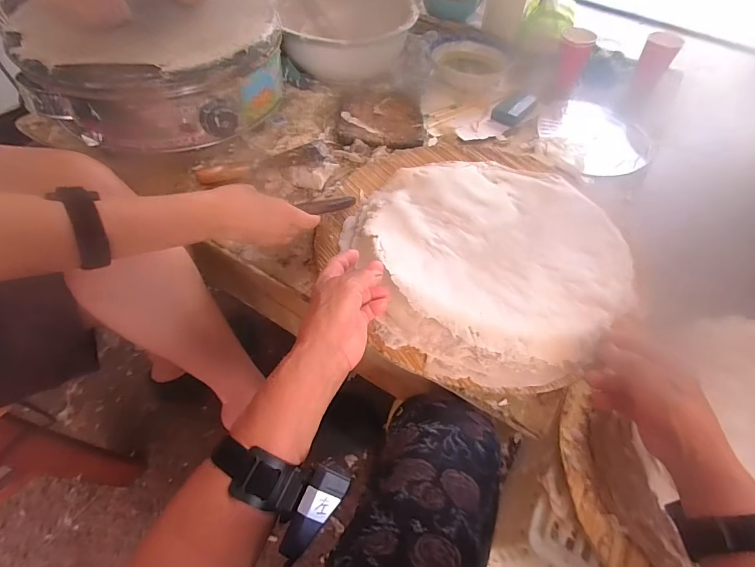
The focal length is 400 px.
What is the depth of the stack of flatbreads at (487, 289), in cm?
51.8
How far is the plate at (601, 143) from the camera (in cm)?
74.0
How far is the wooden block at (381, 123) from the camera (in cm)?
71.4
